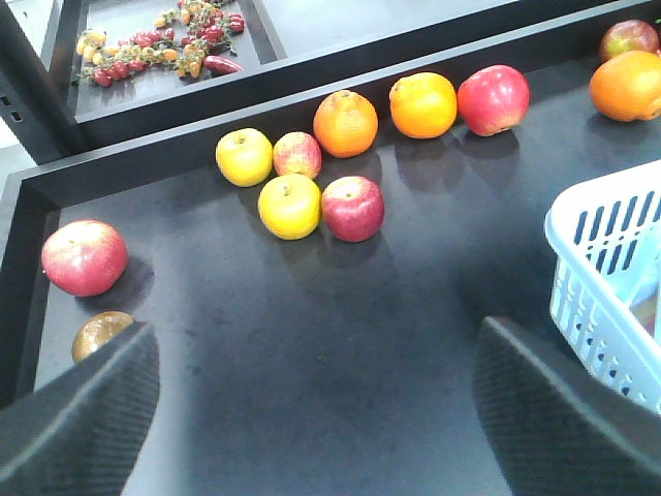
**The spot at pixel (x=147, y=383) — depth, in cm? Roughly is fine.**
11 centimetres, roughly.

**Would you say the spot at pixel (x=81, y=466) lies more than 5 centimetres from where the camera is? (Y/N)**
Y

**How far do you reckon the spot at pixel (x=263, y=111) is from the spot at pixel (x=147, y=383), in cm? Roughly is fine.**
68 centimetres or so.

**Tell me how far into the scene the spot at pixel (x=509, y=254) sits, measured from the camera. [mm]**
It's 598 millimetres away.

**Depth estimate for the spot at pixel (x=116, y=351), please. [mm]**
Around 98 millimetres.

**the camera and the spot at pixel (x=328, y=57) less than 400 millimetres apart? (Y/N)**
N

